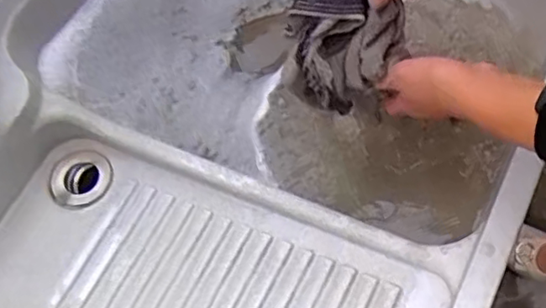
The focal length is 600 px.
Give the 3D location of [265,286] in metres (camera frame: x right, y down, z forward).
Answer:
(-0.005, 0.121, 0.559)

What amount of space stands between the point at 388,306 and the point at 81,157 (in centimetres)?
35.9

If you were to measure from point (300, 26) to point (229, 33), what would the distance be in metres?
0.254

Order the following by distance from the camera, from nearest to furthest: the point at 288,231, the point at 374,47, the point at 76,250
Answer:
the point at 374,47 < the point at 288,231 < the point at 76,250

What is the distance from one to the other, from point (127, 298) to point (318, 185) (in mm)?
210

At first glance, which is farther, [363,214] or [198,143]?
[198,143]

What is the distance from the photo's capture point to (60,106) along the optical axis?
0.684 metres

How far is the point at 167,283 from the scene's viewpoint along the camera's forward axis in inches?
23.24

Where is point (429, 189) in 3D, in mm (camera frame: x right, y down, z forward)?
(162, 36, 606)

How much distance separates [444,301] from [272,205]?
0.189m

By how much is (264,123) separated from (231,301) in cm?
20.1

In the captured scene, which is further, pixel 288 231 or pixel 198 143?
pixel 198 143

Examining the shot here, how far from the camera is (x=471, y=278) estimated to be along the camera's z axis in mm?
487

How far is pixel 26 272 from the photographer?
24.66 inches

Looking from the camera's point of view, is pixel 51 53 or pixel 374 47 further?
pixel 51 53

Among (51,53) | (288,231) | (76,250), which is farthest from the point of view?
(51,53)

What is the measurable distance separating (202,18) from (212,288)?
0.329 metres

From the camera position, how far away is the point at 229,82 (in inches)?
28.19

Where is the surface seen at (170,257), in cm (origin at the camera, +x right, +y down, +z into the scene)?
(-9.3, 10.0, 60.5)

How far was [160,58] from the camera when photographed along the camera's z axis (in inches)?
29.12

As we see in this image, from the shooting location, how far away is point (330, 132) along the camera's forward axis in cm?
64.9

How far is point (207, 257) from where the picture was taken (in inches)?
23.30

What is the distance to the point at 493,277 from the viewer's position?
48.0 cm
